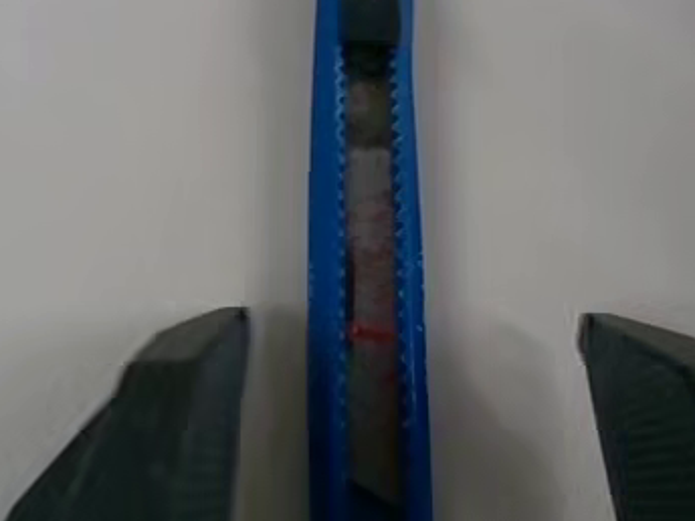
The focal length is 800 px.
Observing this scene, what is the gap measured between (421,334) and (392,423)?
1.2cm

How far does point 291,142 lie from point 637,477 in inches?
2.66

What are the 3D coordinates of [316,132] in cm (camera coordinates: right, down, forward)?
(-0.4, -1.8, 11.4)

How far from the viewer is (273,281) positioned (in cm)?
10.9

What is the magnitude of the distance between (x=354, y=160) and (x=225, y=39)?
0.107 ft

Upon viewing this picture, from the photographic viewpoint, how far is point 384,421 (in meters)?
0.10

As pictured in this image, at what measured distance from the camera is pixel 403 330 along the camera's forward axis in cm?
10.2

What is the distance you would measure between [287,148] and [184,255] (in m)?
0.02

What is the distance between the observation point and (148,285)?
0.355 feet

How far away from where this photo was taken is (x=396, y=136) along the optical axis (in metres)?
0.12

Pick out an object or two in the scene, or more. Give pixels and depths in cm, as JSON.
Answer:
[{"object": "blue cutter", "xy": [366, 257], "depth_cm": 10.8}]

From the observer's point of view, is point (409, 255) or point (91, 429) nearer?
point (91, 429)

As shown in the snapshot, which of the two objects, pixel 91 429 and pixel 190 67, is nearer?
pixel 91 429

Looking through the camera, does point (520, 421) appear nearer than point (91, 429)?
No

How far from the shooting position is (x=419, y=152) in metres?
0.12

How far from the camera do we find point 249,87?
124 millimetres

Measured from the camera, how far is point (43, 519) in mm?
65

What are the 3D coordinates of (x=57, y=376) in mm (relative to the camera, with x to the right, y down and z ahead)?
(-37, 15, 102)
